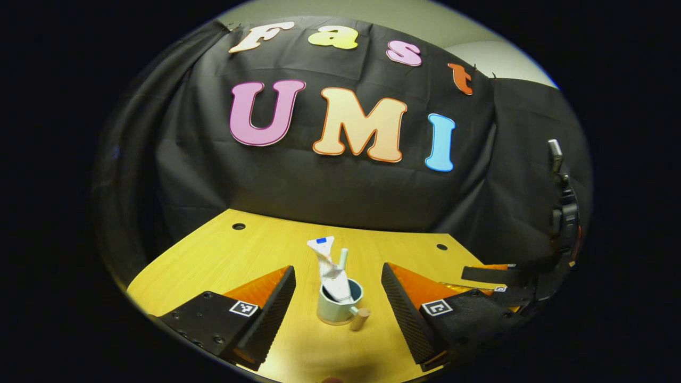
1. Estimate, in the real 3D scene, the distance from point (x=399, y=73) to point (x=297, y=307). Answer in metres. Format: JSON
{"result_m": 1.010}
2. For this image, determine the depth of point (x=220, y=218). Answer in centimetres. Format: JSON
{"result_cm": 59.0}
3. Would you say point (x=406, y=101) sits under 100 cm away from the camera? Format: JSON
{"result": true}
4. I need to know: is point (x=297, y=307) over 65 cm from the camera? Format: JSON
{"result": false}
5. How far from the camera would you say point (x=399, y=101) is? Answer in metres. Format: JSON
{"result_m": 0.583}
